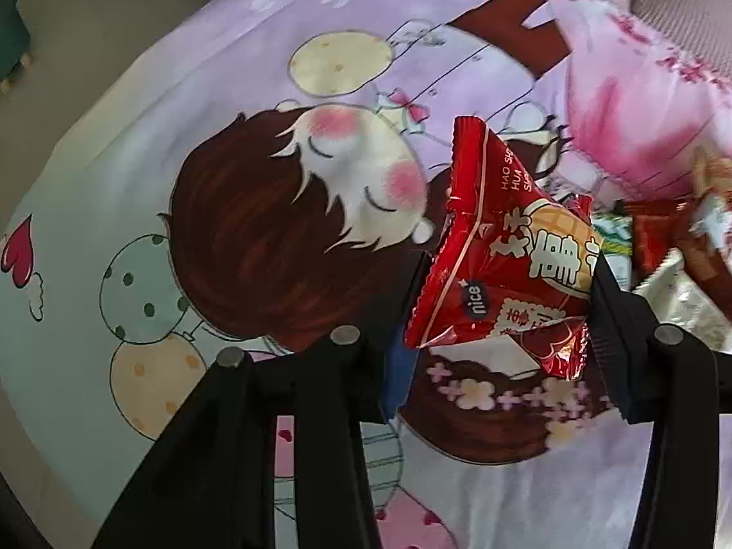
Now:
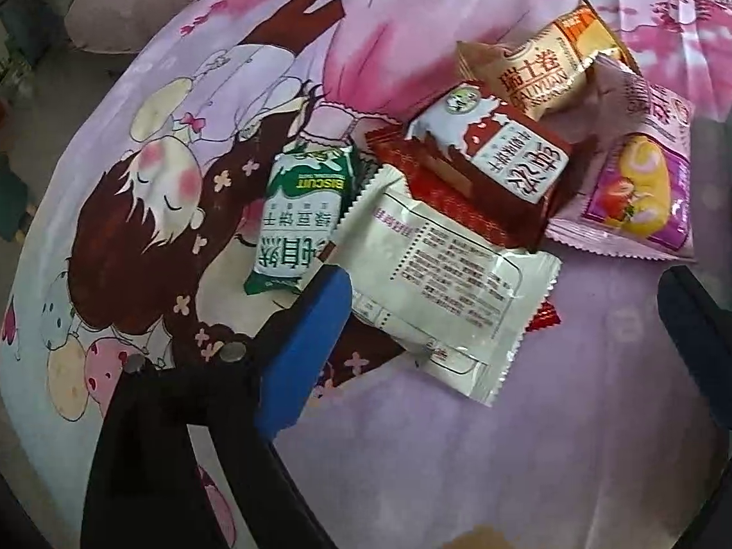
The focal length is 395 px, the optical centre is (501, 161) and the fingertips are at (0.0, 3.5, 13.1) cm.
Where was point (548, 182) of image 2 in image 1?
out of view
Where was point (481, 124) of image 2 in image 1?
[729, 234]
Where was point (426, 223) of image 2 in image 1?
[698, 302]
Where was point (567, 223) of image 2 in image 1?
out of view
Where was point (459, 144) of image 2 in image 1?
[721, 249]
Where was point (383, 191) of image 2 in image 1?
[674, 271]
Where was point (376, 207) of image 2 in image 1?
[672, 284]
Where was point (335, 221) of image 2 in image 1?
[630, 285]
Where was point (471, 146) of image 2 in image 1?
[726, 251]
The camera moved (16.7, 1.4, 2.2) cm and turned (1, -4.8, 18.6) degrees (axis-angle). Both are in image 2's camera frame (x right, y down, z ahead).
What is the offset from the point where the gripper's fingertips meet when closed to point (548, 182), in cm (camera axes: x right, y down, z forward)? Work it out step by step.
Same point in image 1: out of view, so can't triangulate
Estimated depth ≈ 15.6 cm
Right of the camera = (x - centre x) × depth / focal length = (548 - 501) × 15.6 / 395 = 1.9 cm
Down from the camera = (y - centre y) × depth / focal length = (182 - 161) × 15.6 / 395 = 0.8 cm
Offset = (right, down, depth) - fingertips = (1.9, 0.8, 15.6) - (0.0, 3.5, 13.1) = (1.9, -2.7, 2.5) cm
If I closed now, would that point be between the fingertips? no
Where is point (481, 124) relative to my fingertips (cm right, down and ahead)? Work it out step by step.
Same point in image 1: (729, 234)
Lens distortion: too large to triangulate
Estimated depth ≈ 16.8 cm
Right of the camera = (x - centre x) × depth / focal length = (481 - 501) × 16.8 / 395 = -0.9 cm
Down from the camera = (y - centre y) × depth / focal length = (124 - 161) × 16.8 / 395 = -1.6 cm
Offset = (right, down, depth) - fingertips = (-0.9, -1.6, 16.8) - (0.0, 3.5, 13.1) = (-0.9, -5.1, 3.7) cm
If I closed now, would that point be between the fingertips? no
